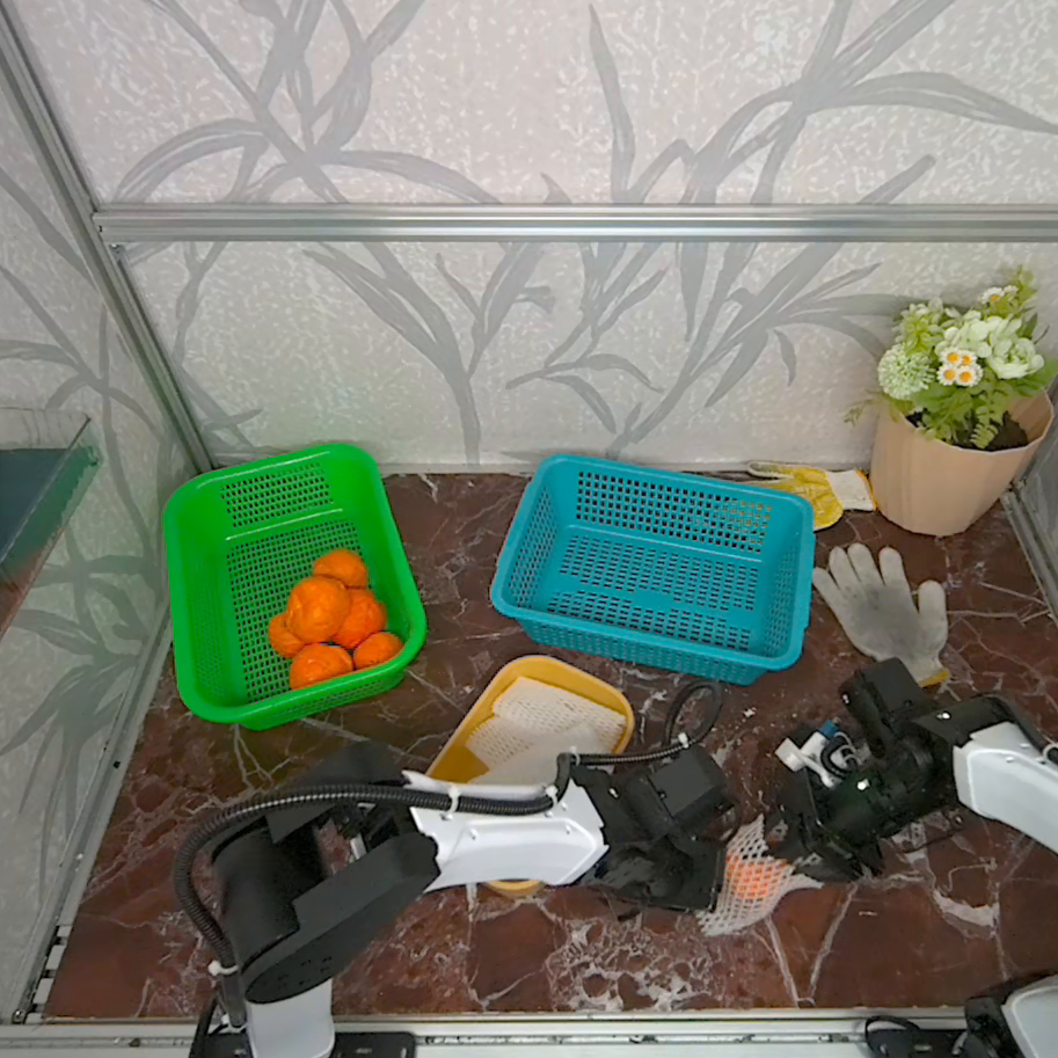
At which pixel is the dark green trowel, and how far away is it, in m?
(26, 501), 0.700 m
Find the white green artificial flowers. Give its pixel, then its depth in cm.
(969, 373), 88.3 cm
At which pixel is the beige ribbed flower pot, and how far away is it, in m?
(926, 482), 1.075 m
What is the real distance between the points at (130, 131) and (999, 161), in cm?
93.4
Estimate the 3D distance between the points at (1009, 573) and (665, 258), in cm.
61.2
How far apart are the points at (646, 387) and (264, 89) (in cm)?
56.8
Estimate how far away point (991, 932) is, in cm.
83.5
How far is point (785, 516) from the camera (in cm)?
106.6
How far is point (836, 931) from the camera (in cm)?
83.5
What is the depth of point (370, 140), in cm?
90.9
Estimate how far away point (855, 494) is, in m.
1.19
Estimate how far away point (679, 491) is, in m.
1.09
